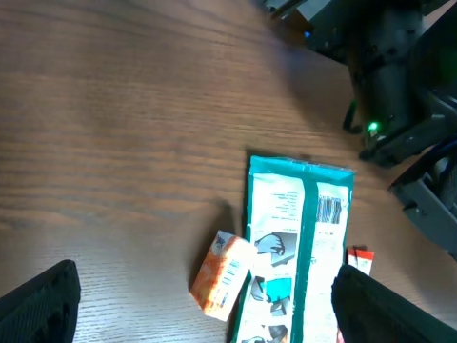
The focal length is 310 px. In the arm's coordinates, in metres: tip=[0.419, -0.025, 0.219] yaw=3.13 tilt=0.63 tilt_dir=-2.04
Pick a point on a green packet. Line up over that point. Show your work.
Green packet: pixel (300, 191)
Going straight down, the gripper lands at: (140, 226)
Error right in the picture ≈ 0.170 m
Error up in the picture ≈ 0.039 m
Picture right, in the arm's axes = (cos(yaw), sin(yaw)) = (cos(3.13), sin(3.13)) = (-1.000, 0.012)
Picture up, in the arm's axes = (-sin(yaw), cos(yaw)) = (-0.012, -1.000)
Move = error right * picture right + error up * picture up = 0.170 * (-1.000, 0.012) + 0.039 * (-0.012, -1.000) = (-0.170, -0.037) m
New position = tip + move = (0.419, -0.025) + (-0.170, -0.037) = (0.249, -0.062) m
Distance to move = sqrt((-0.170)^2 + (-0.037)^2) = 0.174 m
Lined up already (within 0.02 m)? 0.174 >= 0.02, so no
